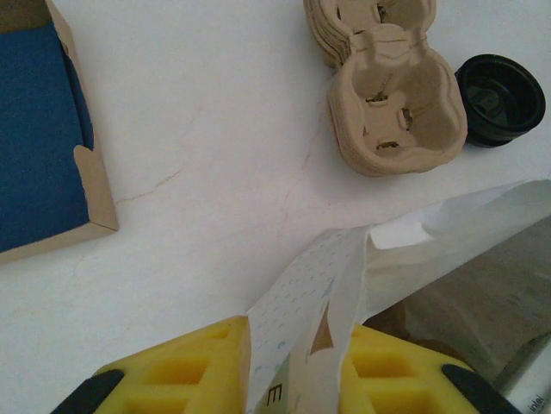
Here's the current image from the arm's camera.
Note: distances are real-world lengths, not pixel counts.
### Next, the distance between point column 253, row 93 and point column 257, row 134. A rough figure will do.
Approximately 0.04 m

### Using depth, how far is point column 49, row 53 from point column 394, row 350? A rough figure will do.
Approximately 0.37 m

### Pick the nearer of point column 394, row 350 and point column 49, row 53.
Point column 394, row 350

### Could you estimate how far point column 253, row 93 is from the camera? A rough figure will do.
Approximately 0.34 m

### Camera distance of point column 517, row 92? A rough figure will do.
Approximately 0.34 m

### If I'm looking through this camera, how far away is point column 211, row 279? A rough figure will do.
Approximately 0.30 m

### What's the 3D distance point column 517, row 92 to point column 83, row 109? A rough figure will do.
Approximately 0.42 m

